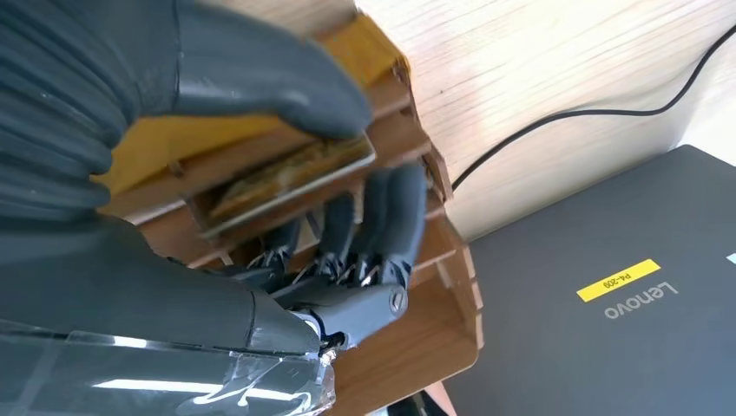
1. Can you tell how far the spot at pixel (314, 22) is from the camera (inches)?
8 inches
